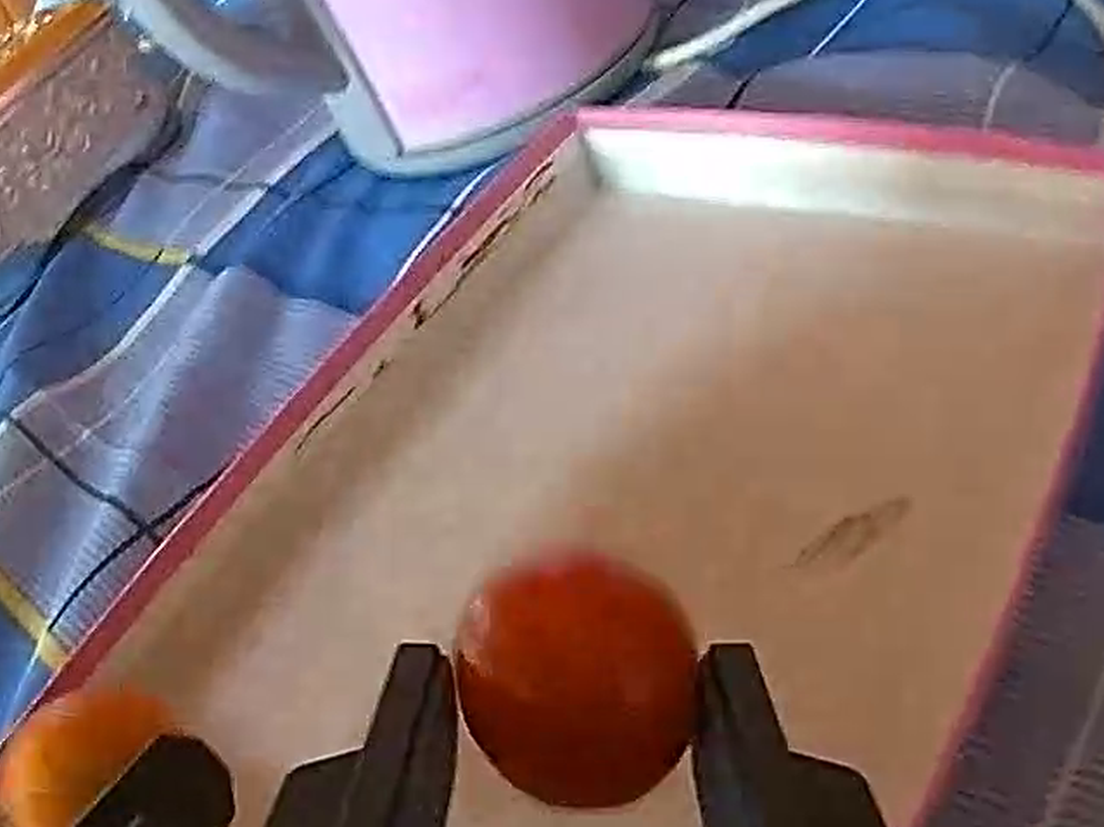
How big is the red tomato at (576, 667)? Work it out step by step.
Real span ≈ 2.8 cm
Endpoints: (576, 553), (576, 807)
Apparent span = 807 - 553 = 254 px
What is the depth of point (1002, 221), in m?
0.271
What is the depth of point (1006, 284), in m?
0.262
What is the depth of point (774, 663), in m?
0.211
